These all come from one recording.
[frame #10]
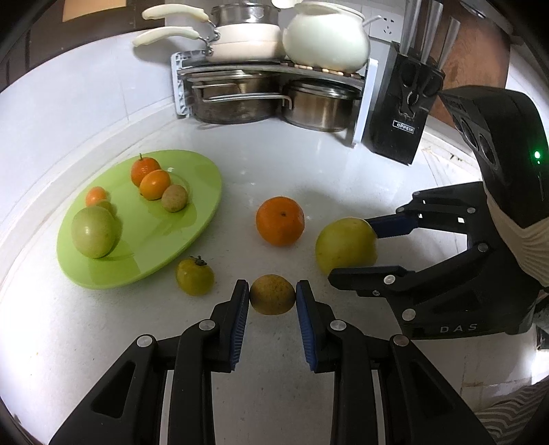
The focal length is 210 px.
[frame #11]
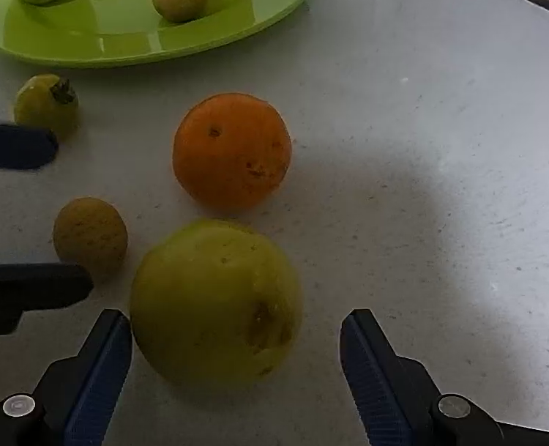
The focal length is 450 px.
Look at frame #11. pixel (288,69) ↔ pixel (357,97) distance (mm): 37
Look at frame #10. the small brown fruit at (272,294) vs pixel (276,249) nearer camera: small brown fruit at (272,294)
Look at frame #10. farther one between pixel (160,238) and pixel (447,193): pixel (160,238)
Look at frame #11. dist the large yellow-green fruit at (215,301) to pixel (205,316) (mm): 4
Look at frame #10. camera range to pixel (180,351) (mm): 60
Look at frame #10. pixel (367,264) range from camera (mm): 140
